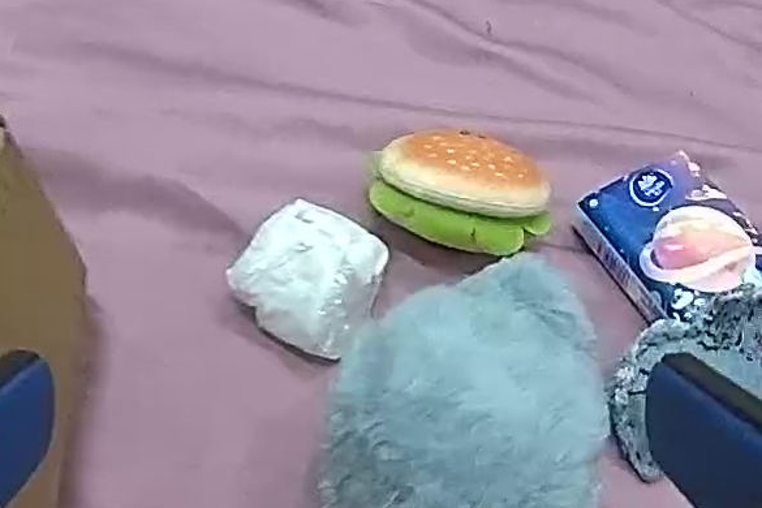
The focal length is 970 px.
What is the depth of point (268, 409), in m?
0.296
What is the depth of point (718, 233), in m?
0.319
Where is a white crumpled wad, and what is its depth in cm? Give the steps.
Location: (306, 276)
Opposite edges: (268, 335), (350, 218)
Span in the image = √((350 − 268)² + (335 − 218)²) = 143 px
Actual span ≈ 4.6 cm
Depth = focal length × actual span ÷ span in the image = 970 × 4.6 ÷ 143 = 31.2 cm
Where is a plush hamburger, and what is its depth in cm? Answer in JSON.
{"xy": [463, 189], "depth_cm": 31.2}
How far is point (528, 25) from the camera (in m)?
0.418
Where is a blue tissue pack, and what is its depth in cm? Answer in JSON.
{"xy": [684, 250], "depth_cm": 31.4}
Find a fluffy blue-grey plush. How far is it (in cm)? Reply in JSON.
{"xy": [459, 437], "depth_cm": 21.9}
